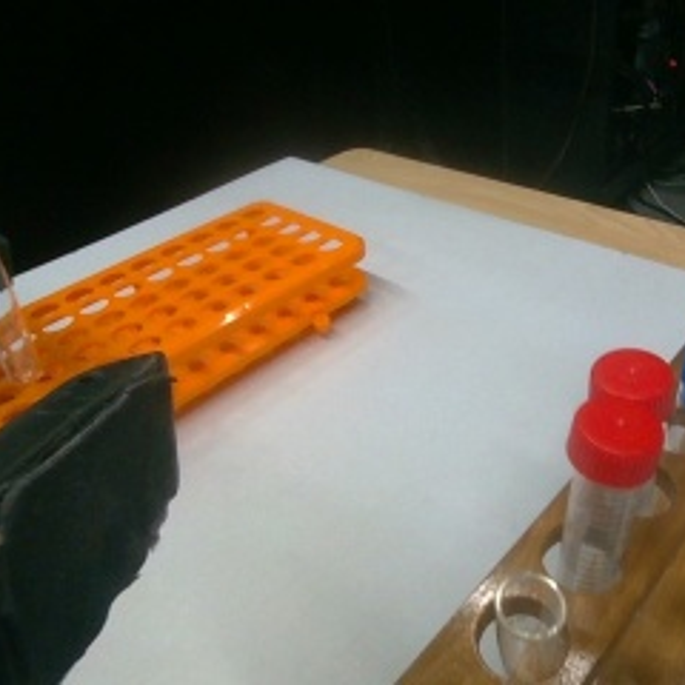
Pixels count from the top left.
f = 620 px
depth order the orange rack vs the red cap seen at 617,435 - farther: orange rack
gripper opening for the red cap seen at 617,435 (meters): 0.020
